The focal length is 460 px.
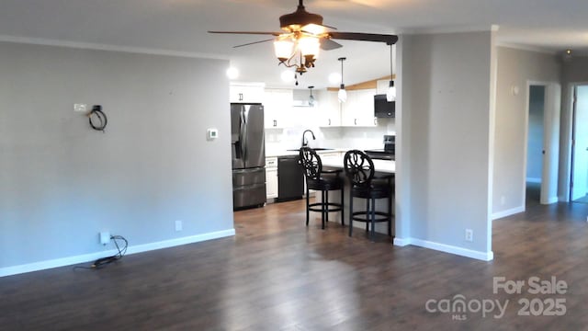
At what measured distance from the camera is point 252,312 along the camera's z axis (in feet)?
11.3

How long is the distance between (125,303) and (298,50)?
240cm

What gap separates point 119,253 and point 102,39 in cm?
224

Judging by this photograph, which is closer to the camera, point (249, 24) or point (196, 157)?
point (249, 24)

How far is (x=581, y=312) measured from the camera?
10.9ft

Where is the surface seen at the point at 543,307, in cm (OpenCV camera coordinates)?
(186, 106, 341)

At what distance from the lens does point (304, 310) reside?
3445 millimetres

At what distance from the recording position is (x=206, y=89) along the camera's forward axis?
547cm

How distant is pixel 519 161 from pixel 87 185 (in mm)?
5728

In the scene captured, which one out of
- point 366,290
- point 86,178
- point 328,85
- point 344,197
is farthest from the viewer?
point 328,85

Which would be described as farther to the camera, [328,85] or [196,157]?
[328,85]

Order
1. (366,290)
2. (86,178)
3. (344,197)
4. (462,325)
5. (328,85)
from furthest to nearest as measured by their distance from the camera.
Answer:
(328,85), (344,197), (86,178), (366,290), (462,325)

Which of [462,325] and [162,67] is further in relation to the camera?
[162,67]

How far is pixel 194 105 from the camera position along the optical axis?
5.40 meters

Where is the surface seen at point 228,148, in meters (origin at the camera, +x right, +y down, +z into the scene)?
(-0.82, -0.21, 5.71)

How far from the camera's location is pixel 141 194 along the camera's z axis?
5102mm

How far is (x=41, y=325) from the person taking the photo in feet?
10.8

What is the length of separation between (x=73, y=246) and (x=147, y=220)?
80cm

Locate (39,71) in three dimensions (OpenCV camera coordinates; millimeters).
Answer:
(-2463, -913, 4418)

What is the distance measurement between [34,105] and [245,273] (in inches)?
103

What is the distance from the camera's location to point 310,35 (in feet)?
9.70

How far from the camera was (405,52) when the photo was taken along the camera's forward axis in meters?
4.91

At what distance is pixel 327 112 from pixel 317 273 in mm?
5343
